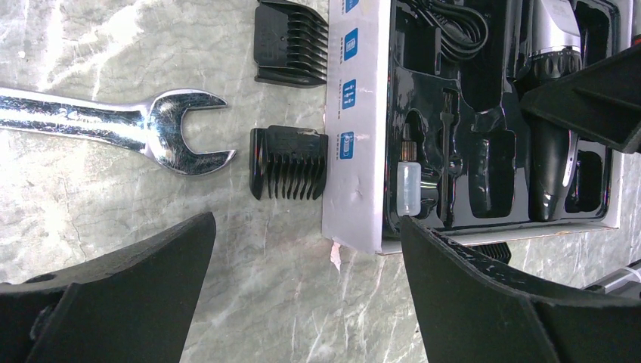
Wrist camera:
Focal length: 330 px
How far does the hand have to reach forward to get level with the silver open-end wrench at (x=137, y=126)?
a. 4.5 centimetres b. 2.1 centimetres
a
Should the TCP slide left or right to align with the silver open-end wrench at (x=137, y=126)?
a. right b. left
b
